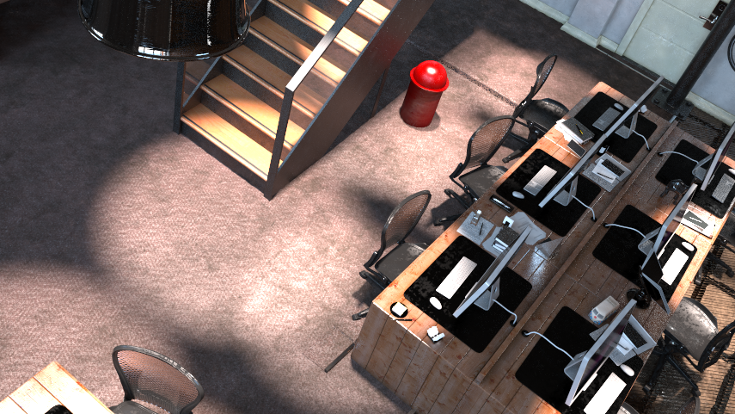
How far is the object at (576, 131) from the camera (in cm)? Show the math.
Opposite edges: (559, 119), (585, 142)
Actual size ≈ 32.9 cm
Size in pixels = √((585 − 559)² + (142 − 119)²) = 35 px
Focal length ≈ 760 px
Depth = focal length × actual size / size in pixels = 760 × 32.9 / 35 = 714.4 cm
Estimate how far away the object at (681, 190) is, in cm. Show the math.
Opposite edges: (673, 203), (699, 179)
Actual size ≈ 32.1 cm
Size in pixels = √((699 − 673)² + (203 − 179)²) = 35 px
Depth = focal length × actual size / size in pixels = 760 × 32.1 / 35 = 697.0 cm
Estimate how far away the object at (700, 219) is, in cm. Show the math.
Opposite edges: (684, 211), (716, 228)
Actual size ≈ 31.7 cm
Size in pixels = √((716 − 684)² + (228 − 211)²) = 36 px
Depth = focal length × actual size / size in pixels = 760 × 31.7 / 36 = 669.2 cm
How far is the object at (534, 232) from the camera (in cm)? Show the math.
Opposite edges: (513, 214), (540, 240)
Actual size ≈ 30.4 cm
Size in pixels = √((540 − 513)² + (240 − 214)²) = 37 px
Depth = focal length × actual size / size in pixels = 760 × 30.4 / 37 = 624.4 cm
